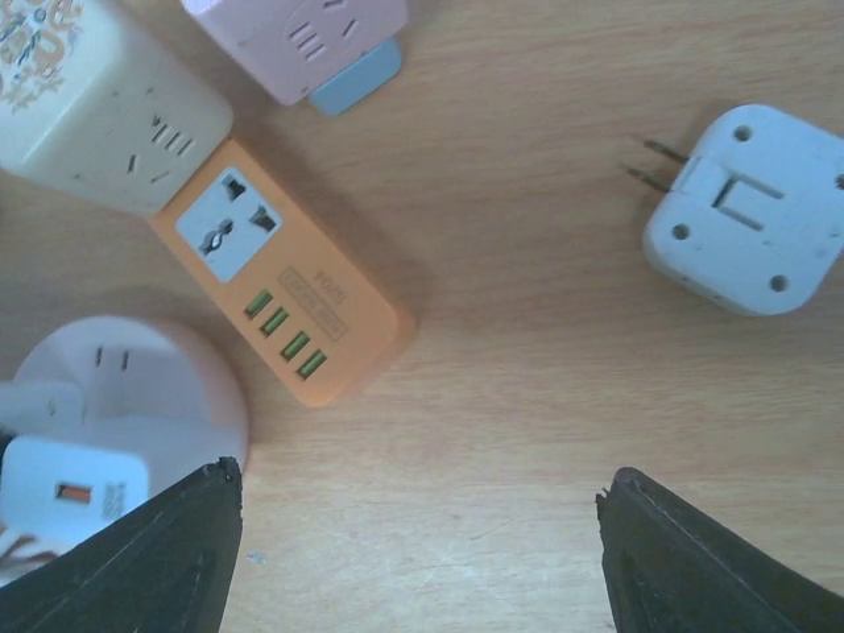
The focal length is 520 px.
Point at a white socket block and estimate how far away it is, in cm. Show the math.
Location: (745, 230)
Endpoints: (712, 299), (805, 121)
Apparent size = sqrt((805 - 712)^2 + (299 - 121)^2) = 201 px
True size ≈ 6.7 cm
Distance from the camera = focal length * true size / apparent size = 520 * 6.7 / 201 = 17.3 cm
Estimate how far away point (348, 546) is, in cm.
21.3
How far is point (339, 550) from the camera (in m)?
0.214
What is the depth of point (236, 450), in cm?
21.1
